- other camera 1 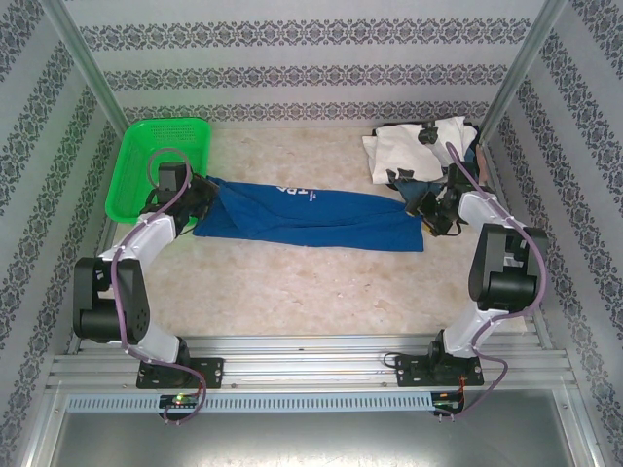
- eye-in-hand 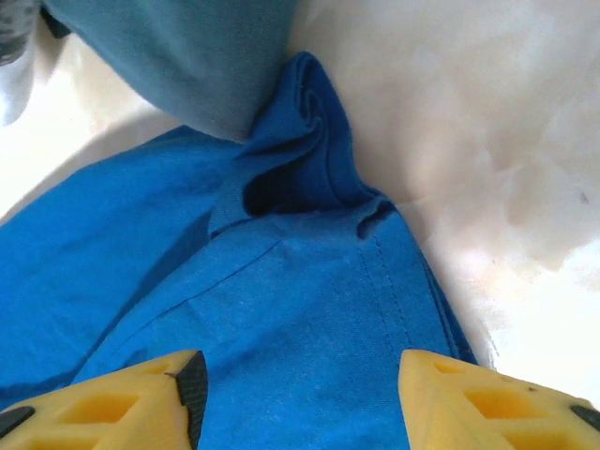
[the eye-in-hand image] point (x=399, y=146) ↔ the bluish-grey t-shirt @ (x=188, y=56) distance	6.8 cm
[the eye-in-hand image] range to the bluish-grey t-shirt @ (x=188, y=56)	9.9 cm
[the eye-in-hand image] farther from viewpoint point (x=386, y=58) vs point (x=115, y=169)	point (x=115, y=169)
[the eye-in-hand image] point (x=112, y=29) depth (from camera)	10.0 cm
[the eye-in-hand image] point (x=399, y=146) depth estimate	11.8 cm
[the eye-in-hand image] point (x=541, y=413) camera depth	6.2 cm
